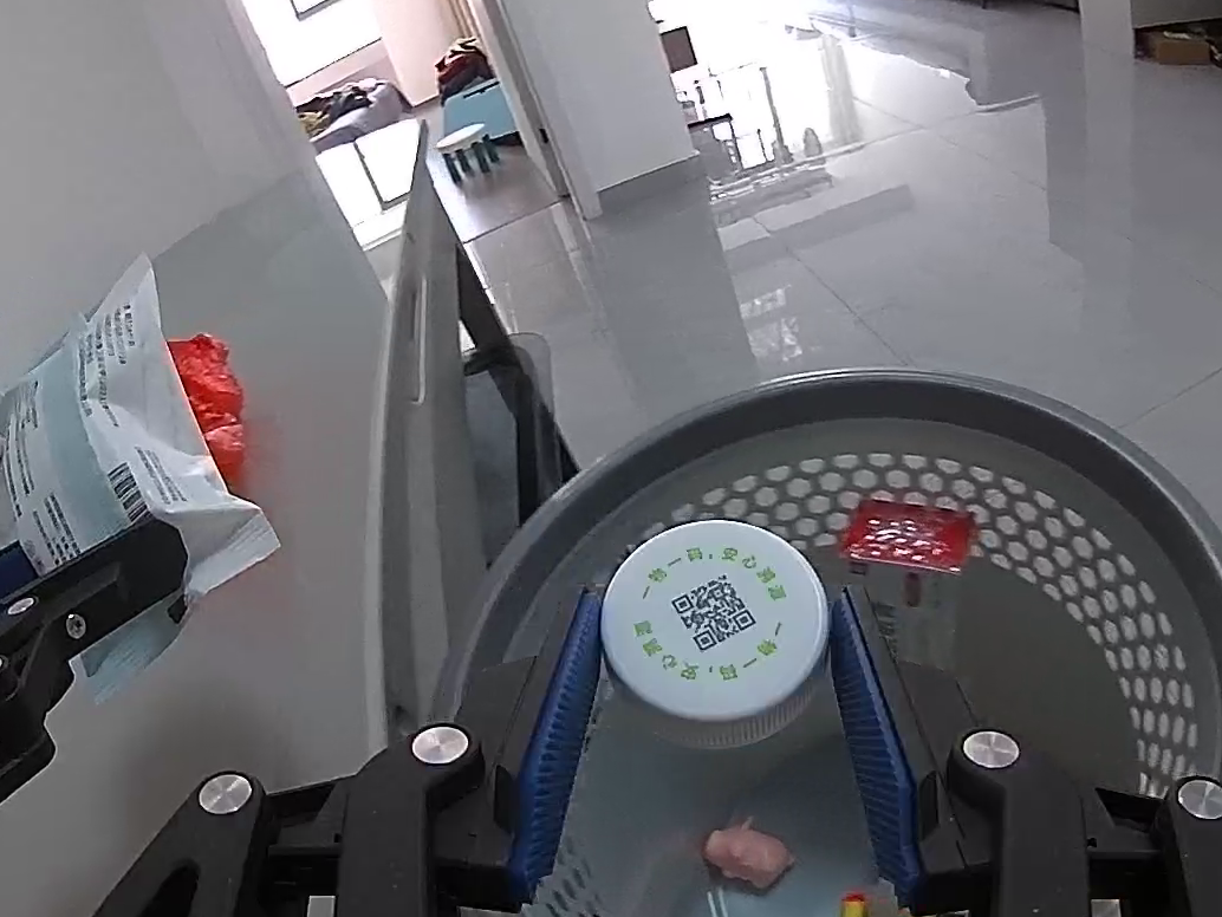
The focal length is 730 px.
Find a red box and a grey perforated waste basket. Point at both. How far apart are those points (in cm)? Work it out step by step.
Red box: pixel (908, 531), depth ≈ 28.6 cm
Grey perforated waste basket: pixel (1149, 477), depth ≈ 20.6 cm
Offset across the image ≈ 6.7 cm
Depth offset = 28.6 - 20.6 = 8.0 cm
Distance = sqrt(offset across the image^2 + depth offset^2) = sqrt(6.7^2 + 8.0^2) = 10.4 cm
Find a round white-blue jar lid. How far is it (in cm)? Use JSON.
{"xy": [712, 629], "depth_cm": 11.4}
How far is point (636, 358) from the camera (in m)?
1.627
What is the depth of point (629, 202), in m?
2.333
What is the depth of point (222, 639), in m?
0.235
